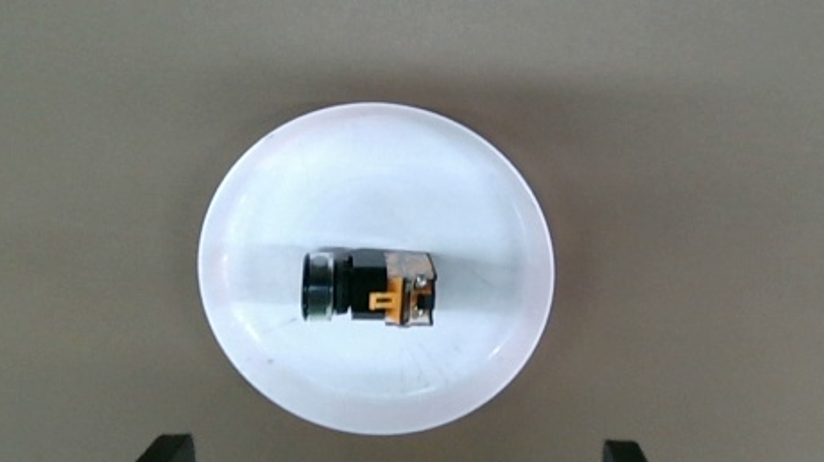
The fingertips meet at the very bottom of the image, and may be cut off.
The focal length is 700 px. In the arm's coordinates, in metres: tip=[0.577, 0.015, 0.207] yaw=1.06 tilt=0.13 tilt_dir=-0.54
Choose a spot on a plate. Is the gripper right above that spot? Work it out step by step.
Plate: at (387, 176)
Going straight down, the gripper lands at: (427, 218)
Gap right in the image ≈ -0.020 m
Gap up in the image ≈ 0.023 m
Image right, in the arm's axes = (cos(yaw), sin(yaw)) = (cos(1.06), sin(1.06)) = (0.489, 0.872)
Image up, in the arm's axes = (-sin(yaw), cos(yaw)) = (-0.872, 0.489)
Move = gap right × image right + gap up × image up = -0.020 × (0.489, 0.872) + 0.023 × (-0.872, 0.489) = (-0.030, -0.006) m
New position = tip + move = (0.577, 0.015) + (-0.030, -0.006) = (0.547, 0.009) m
Distance to move = √((-0.030)² + (-0.006)²) = 0.031 m
Lined up (within 0.02 m)? 0.031 ≥ 0.02, so no
